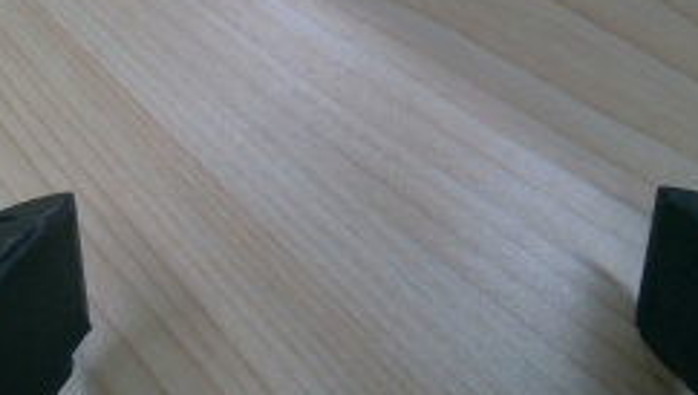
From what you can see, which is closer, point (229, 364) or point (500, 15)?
point (229, 364)

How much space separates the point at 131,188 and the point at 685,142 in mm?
102

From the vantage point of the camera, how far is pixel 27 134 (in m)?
0.120

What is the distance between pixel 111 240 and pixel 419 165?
0.058 metres

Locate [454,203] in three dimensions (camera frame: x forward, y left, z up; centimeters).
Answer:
(11.3, -1.8, -0.1)

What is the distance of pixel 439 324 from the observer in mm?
104

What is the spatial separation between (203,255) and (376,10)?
0.211 feet

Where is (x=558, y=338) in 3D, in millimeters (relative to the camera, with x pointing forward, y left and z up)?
(103, -33, -22)

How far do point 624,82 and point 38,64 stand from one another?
0.392ft

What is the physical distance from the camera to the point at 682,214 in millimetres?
80

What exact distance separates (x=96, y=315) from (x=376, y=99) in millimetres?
65

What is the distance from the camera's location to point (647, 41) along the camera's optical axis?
0.129 meters

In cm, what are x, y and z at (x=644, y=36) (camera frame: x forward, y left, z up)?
(13.0, -6.0, 3.3)

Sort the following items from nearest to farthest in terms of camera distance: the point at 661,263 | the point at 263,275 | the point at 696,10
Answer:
the point at 661,263 < the point at 263,275 < the point at 696,10

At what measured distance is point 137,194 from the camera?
11.4cm

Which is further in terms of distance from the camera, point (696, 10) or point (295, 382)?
point (696, 10)

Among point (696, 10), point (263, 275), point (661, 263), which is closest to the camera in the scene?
point (661, 263)

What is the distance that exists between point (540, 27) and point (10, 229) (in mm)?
107

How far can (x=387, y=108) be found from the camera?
0.122 meters

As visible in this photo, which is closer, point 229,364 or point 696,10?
point 229,364

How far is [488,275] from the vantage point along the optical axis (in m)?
0.107

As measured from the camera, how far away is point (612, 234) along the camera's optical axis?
0.110 metres

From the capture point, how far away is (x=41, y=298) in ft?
0.234
